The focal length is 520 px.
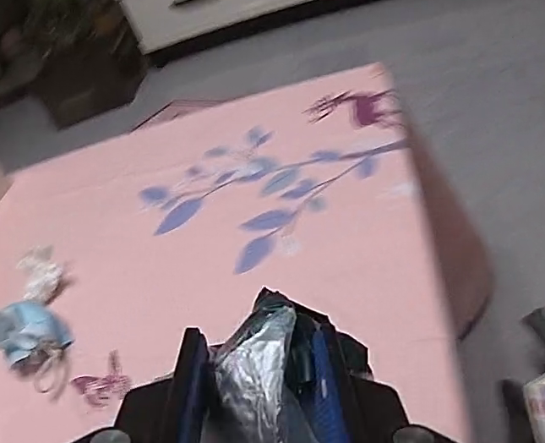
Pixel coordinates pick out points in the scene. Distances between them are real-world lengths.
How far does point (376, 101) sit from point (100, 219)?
13.16 inches

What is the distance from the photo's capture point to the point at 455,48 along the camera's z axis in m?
1.426

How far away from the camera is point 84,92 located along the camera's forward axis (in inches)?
76.40

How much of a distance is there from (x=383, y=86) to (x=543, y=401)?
419 mm

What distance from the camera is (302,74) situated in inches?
63.14

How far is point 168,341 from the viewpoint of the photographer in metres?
0.403

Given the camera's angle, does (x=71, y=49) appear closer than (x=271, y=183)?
No

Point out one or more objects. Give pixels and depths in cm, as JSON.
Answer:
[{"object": "small white wrapper", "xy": [40, 271], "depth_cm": 48.6}, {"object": "crumpled light blue face mask", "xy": [22, 331], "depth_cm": 41.4}, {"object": "crumpled silver foil wrapper", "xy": [259, 381], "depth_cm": 11.8}]

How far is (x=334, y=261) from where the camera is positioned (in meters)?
0.409

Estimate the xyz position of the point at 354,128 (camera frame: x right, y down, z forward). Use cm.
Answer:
(8.5, -9.6, 53.0)

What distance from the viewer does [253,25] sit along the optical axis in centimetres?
197.6

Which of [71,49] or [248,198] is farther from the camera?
[71,49]

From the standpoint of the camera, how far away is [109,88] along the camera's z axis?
6.300 ft

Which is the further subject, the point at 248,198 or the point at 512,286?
the point at 512,286

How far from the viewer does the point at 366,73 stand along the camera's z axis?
60.9 cm

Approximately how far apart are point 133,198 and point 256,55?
1.402m

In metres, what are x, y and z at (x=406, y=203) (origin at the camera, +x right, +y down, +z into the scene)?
(0.112, -0.015, 0.427)

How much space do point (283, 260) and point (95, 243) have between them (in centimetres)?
22.7
